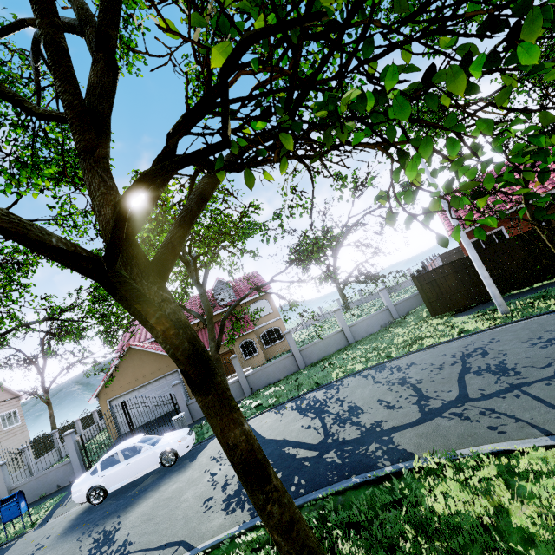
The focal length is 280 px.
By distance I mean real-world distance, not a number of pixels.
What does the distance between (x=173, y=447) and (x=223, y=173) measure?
12.0 meters

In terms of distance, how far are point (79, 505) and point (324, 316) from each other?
124 ft

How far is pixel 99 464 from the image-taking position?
35.3 ft

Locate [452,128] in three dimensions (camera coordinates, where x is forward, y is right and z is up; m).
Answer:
(1.59, 1.00, 0.85)

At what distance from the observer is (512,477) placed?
164 inches

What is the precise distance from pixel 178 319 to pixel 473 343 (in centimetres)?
1037

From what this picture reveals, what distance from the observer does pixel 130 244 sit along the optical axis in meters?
3.60

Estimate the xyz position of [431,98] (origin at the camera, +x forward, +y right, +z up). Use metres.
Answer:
(1.69, 0.94, 1.09)

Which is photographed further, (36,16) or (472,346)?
(472,346)

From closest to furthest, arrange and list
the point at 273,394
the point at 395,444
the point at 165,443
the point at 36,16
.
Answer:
the point at 36,16, the point at 395,444, the point at 165,443, the point at 273,394

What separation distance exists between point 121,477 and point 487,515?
12029 mm

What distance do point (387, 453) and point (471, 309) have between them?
36.4 ft

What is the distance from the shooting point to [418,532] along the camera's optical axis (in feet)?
13.0

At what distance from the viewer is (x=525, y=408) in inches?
217

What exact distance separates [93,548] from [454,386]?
10.6 meters

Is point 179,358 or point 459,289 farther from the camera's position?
point 459,289

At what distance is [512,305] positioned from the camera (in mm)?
11164

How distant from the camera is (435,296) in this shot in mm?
15000

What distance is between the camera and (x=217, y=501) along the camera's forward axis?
7.04m

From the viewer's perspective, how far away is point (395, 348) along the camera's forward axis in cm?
1310

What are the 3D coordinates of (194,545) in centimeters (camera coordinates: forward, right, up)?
(584, -174, -563)

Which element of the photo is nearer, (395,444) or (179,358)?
(179,358)

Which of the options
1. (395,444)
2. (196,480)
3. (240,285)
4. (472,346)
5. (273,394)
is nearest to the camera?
(395,444)
